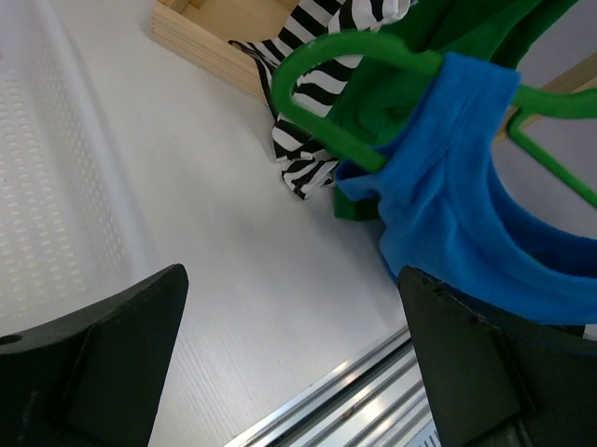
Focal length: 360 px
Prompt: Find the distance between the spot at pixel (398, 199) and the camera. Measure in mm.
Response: about 260mm

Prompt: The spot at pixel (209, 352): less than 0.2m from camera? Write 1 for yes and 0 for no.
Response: 0

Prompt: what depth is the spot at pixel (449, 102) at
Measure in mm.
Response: about 211mm

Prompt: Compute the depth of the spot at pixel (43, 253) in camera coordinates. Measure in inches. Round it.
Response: about 14in

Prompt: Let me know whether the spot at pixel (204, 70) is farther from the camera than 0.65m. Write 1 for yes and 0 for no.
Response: 0

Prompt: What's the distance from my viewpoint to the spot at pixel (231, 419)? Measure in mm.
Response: about 382mm

